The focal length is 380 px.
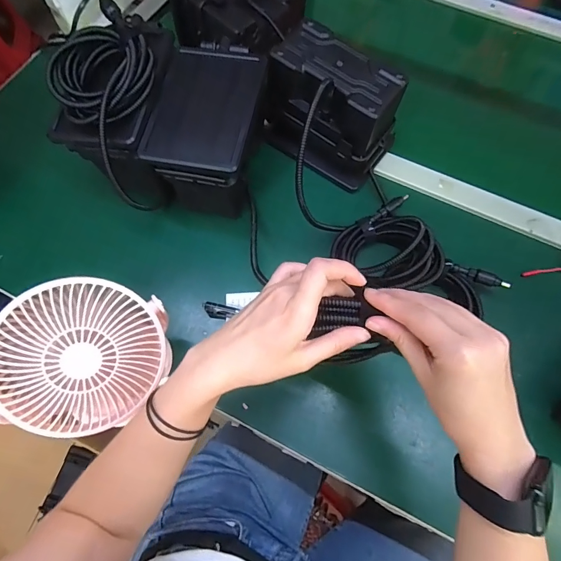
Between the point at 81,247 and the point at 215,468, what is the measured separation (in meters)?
0.39

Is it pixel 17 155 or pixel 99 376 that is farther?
pixel 17 155

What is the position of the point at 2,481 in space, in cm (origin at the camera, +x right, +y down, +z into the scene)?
(-76.0, 54.8, 104.3)

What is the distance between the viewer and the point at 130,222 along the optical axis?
58.6cm

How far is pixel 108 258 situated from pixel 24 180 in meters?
0.18

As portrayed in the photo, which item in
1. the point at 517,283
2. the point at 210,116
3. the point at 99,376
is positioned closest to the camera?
the point at 99,376

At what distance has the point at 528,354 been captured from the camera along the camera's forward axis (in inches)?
18.87

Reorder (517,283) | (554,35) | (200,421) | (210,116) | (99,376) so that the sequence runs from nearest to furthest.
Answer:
1. (200,421)
2. (99,376)
3. (210,116)
4. (517,283)
5. (554,35)

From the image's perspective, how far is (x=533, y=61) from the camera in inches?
36.87

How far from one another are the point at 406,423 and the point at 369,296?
0.23 m

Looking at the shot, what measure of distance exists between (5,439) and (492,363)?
1.27 m

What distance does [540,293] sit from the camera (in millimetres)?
499

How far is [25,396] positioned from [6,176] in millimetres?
392

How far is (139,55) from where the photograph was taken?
41.9 centimetres

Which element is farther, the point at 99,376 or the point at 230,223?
the point at 230,223

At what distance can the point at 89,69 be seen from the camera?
45.2cm

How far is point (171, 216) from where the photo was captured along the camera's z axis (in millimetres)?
545

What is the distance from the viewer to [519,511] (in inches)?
9.95

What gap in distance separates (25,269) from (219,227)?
0.28 metres

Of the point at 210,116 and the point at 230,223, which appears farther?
the point at 230,223

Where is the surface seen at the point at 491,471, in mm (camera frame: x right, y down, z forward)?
(147, 132, 265)

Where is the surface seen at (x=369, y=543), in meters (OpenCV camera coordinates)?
(0.128, 0.376, 0.546)

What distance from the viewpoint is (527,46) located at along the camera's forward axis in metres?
0.92
